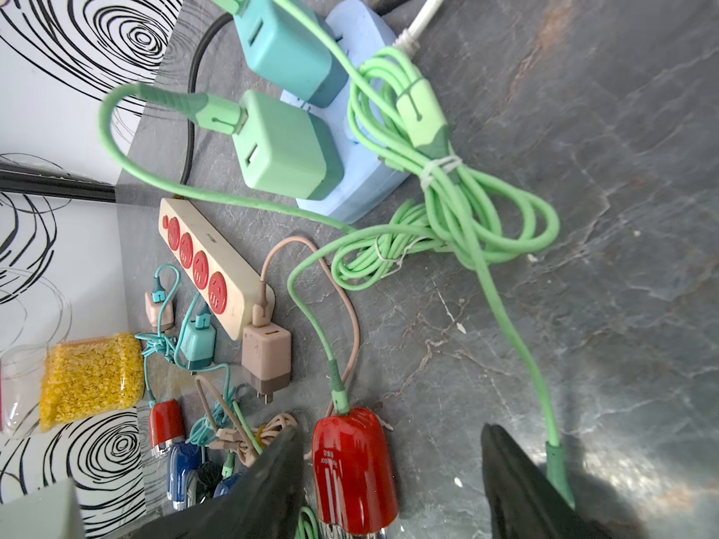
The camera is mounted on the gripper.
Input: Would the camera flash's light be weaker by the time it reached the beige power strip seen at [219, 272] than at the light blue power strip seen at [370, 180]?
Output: yes
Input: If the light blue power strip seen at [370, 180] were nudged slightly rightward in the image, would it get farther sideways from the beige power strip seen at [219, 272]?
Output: yes
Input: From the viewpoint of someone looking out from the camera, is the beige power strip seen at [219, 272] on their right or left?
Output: left
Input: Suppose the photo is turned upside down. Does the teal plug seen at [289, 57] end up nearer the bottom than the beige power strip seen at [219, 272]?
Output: yes
